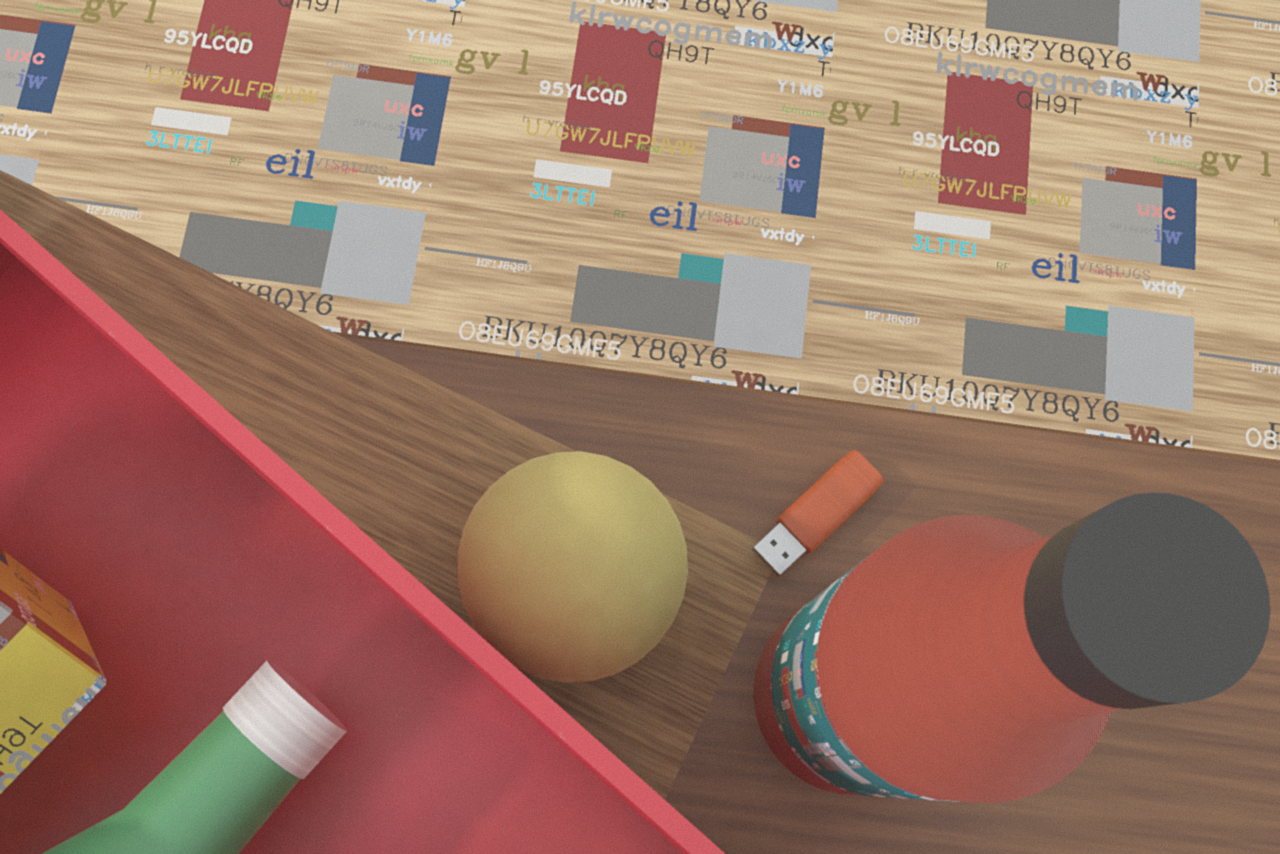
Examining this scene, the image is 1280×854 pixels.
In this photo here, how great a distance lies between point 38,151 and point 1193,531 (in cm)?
111.9

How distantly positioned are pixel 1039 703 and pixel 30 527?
0.320m

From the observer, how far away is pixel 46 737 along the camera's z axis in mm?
342

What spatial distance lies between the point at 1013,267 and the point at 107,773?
0.902 m

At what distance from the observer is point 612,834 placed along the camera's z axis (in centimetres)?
39.3

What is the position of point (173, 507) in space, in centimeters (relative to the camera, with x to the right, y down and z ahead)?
(-14.6, 2.5, 41.3)

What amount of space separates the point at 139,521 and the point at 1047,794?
0.294m

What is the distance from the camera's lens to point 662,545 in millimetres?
363

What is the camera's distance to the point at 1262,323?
111.6cm

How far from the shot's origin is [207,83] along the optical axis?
1.132m

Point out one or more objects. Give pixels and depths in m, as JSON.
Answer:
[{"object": "ball", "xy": [572, 566], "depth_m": 0.350}, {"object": "bottle", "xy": [1007, 648], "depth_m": 0.214}]

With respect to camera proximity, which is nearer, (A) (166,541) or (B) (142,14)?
(A) (166,541)

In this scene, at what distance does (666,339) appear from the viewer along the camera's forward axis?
109.0cm

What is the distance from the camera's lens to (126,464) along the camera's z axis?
41.6 centimetres

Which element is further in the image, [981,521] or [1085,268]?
[1085,268]

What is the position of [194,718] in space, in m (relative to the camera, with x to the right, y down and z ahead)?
(-0.134, 0.088, 0.397)

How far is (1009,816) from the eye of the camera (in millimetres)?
403
